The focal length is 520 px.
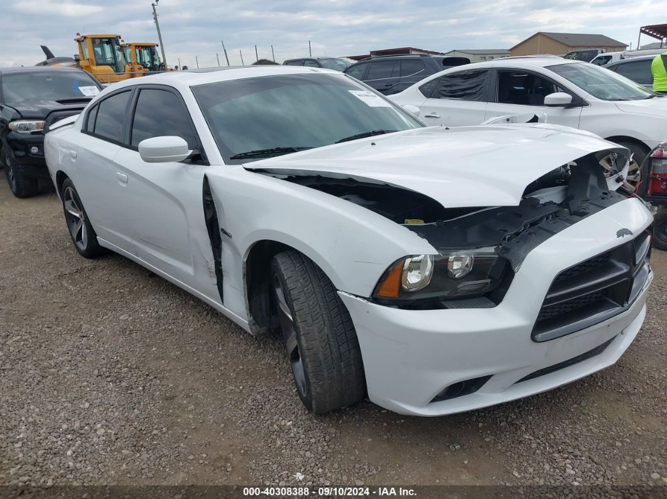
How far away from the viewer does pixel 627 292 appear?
7.06 feet

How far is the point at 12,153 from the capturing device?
709cm

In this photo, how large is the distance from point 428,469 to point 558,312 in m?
0.81

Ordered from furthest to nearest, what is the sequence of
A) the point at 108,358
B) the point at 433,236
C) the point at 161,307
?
1. the point at 161,307
2. the point at 108,358
3. the point at 433,236

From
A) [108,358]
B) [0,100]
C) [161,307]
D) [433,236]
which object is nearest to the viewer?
[433,236]

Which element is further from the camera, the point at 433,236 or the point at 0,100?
the point at 0,100

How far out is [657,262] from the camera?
4.02 metres

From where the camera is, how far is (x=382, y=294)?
6.34 ft

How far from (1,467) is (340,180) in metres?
1.91

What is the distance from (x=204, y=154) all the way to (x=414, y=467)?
1887 millimetres

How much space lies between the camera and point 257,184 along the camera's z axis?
8.04 feet

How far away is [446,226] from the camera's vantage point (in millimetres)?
2047

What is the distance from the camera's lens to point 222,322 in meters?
3.43

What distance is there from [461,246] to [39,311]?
3.23 m

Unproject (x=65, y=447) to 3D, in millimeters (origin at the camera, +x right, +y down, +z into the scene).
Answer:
(-1210, 892, 2346)

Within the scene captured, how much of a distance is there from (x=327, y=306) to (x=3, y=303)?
3.07m

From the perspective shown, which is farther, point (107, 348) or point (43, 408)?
point (107, 348)

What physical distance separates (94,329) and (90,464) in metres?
1.38

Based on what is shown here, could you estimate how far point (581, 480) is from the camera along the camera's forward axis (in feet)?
6.48

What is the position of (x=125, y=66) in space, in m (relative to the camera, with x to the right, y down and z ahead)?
(-8.08, -7.10, 20.20)

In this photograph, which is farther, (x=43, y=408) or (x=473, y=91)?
(x=473, y=91)

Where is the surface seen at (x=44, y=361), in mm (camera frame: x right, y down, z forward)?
(-1710, 665, 3076)

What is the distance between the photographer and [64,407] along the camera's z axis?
103 inches
